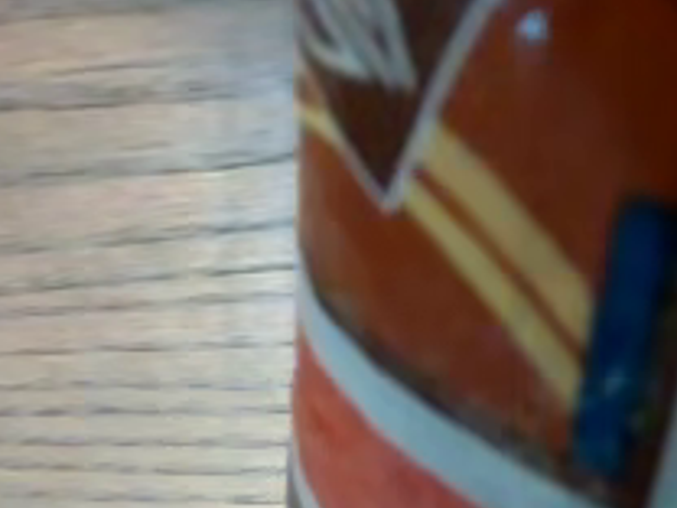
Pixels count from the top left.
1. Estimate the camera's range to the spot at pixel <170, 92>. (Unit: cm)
Roughly 6.7cm.
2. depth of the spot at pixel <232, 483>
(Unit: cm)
About 9.5cm.
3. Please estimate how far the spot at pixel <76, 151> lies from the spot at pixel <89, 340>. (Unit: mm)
Just about 20mm.
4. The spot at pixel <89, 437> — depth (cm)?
Its depth is about 9.7cm.
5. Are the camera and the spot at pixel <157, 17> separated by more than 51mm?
yes
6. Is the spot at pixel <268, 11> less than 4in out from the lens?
yes
